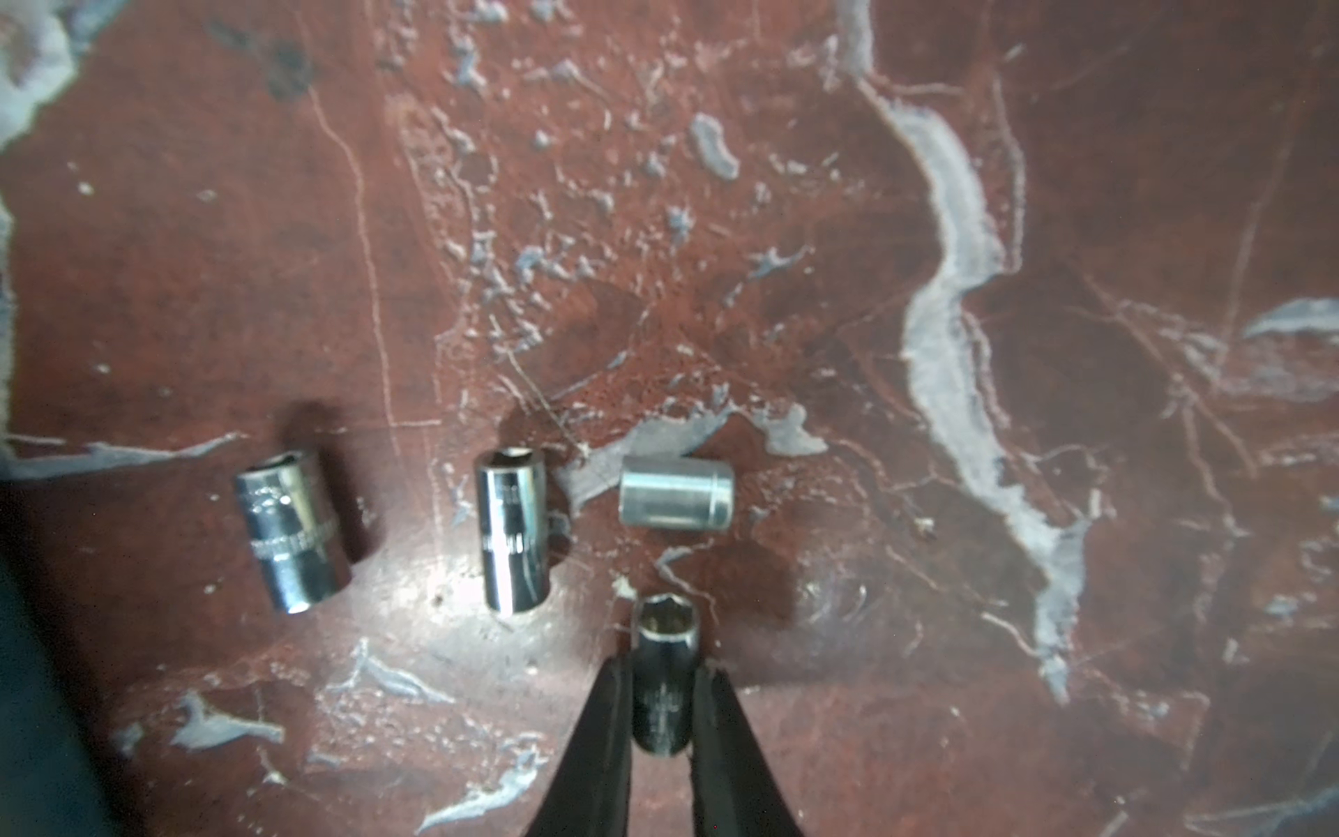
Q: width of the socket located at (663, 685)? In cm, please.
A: I'd say 1.2cm.
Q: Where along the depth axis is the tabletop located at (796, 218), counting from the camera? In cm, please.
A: It's roughly 7.7cm from the lens.
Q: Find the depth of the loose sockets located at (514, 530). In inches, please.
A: 3.2in or so.
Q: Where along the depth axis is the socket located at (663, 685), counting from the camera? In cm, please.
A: Depth: 8.6cm.
